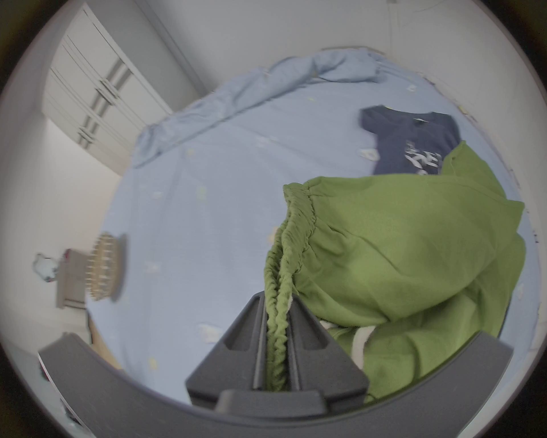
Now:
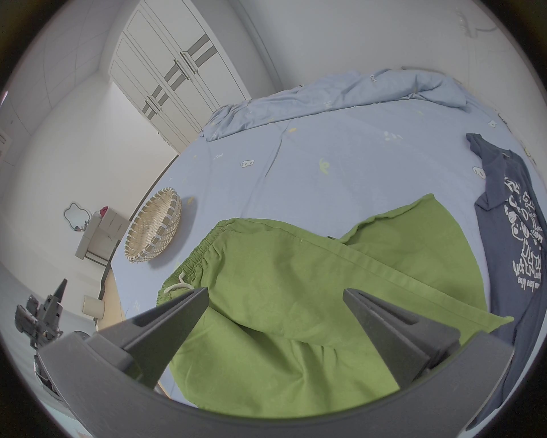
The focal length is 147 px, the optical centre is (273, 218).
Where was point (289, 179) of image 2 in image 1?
[178, 209]
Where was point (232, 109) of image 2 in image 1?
[151, 130]
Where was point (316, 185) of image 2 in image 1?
[193, 212]
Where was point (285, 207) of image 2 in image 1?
[174, 237]
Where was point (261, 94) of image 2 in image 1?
[182, 103]
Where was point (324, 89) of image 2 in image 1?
[220, 98]
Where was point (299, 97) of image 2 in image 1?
[199, 111]
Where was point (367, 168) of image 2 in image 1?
[232, 186]
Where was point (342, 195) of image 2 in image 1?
[208, 219]
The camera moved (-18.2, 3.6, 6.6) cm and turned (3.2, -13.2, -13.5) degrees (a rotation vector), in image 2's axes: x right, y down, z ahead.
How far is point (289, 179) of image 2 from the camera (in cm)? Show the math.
In image 1: (178, 209)
Lens distortion: too large to triangulate
Depth ≈ 31.4 cm
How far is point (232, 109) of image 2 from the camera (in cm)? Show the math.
In image 1: (151, 130)
Lens distortion: too large to triangulate
Depth ≈ 81.5 cm
